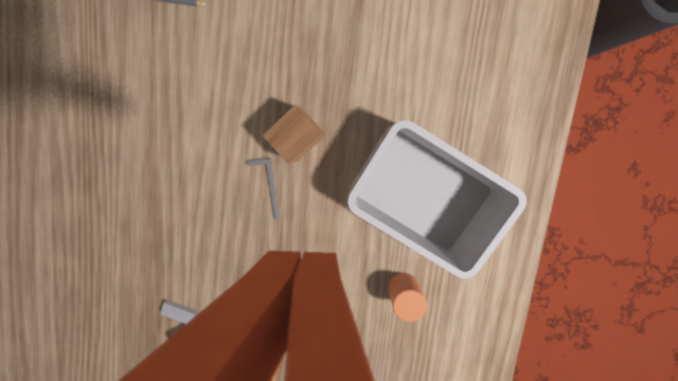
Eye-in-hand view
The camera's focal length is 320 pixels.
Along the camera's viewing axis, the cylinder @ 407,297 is 39.9 cm out.
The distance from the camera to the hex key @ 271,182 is 43.6 cm.
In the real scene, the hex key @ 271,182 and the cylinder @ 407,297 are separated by 23.1 cm, point to point.
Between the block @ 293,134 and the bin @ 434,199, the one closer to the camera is the block.
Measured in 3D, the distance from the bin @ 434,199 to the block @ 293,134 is 20.5 cm.
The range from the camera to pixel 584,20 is 39.1 cm.
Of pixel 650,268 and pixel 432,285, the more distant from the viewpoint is pixel 650,268.
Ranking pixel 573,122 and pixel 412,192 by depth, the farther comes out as pixel 573,122.
